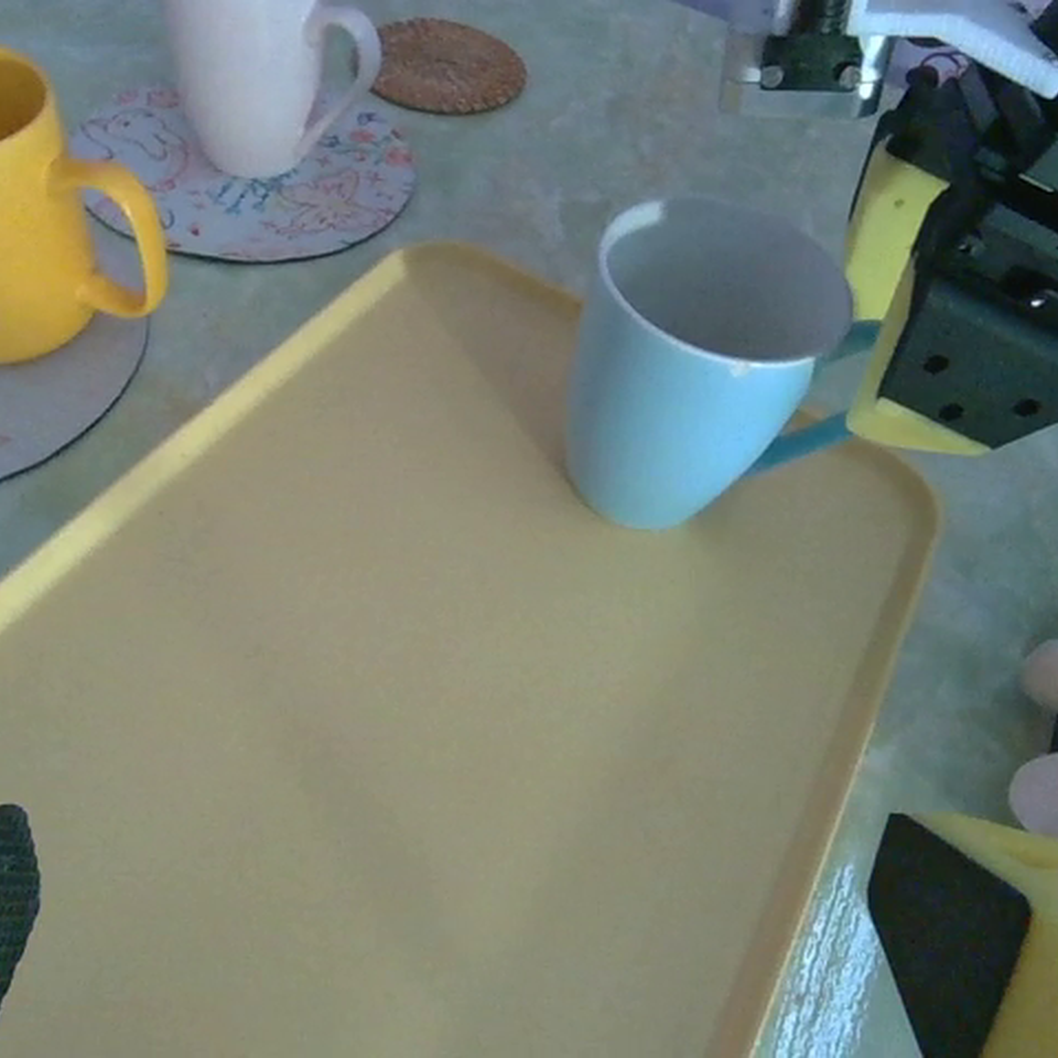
Suppose someone pokes the light blue cup so it slides left in the picture; does it go away from the centre or toward the centre of the frame? -> toward the centre
Which way should the wrist camera pan, left or right, to bring the light blue cup to the middle of the image? -> right
